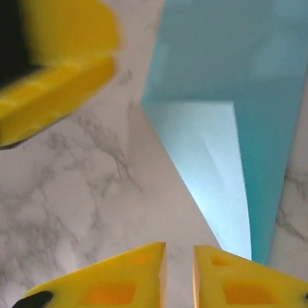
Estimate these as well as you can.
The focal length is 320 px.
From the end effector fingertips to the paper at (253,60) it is 4.6 inches.
